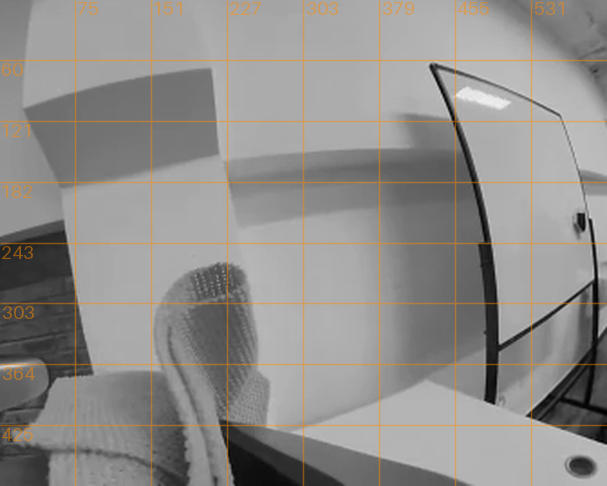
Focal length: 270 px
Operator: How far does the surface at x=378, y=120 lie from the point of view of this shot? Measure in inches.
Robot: 34.1 inches
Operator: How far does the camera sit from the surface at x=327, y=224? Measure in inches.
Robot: 35.9 inches
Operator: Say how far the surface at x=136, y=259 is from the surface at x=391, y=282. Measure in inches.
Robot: 32.5 inches
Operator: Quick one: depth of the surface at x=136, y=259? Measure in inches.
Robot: 20.6 inches
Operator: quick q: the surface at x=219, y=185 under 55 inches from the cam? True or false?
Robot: True
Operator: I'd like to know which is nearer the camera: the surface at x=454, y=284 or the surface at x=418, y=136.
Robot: The surface at x=418, y=136
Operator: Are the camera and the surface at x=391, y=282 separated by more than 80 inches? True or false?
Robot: False
